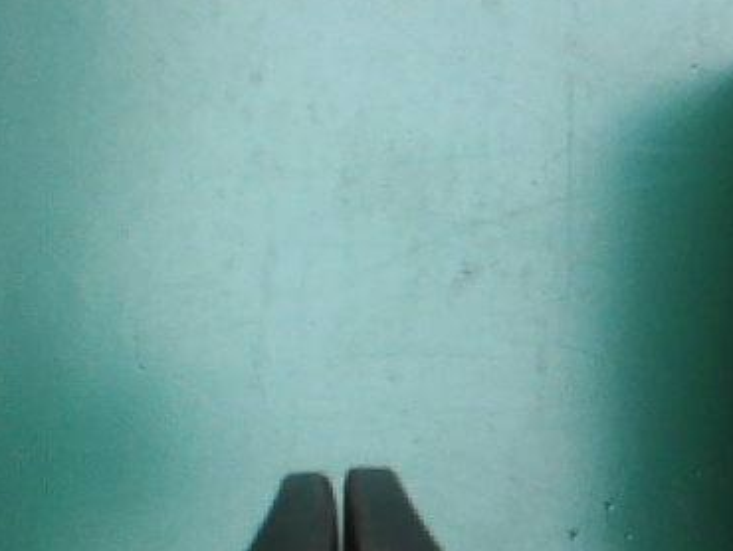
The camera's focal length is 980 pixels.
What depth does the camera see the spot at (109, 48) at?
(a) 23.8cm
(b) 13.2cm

a

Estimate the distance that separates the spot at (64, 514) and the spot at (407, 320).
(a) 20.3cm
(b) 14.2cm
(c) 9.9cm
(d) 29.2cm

c

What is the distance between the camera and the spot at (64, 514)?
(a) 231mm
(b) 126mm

a

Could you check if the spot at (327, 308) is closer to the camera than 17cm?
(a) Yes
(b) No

b

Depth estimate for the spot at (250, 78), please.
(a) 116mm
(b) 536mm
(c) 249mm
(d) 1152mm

c

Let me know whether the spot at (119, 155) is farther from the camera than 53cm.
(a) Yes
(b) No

b

